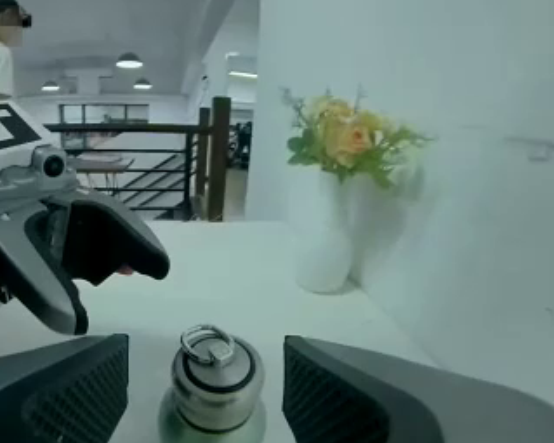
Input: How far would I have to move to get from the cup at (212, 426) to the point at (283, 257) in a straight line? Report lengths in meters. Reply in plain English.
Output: I'd say 0.457 meters.
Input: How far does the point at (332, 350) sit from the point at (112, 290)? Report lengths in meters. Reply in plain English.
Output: roughly 0.396 meters
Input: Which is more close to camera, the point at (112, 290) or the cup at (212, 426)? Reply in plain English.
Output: The cup at (212, 426), by the look of it.
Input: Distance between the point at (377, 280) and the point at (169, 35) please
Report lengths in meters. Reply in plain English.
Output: Estimated: 4.134 meters.
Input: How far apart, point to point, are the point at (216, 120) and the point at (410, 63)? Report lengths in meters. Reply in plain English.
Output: I get 2.015 meters.
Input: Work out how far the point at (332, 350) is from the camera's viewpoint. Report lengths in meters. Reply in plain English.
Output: That's 0.080 meters.
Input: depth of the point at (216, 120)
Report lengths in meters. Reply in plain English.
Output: The point at (216, 120) sits about 2.140 meters away.
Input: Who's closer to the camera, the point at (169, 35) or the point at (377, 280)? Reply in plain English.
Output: Going with the point at (377, 280).
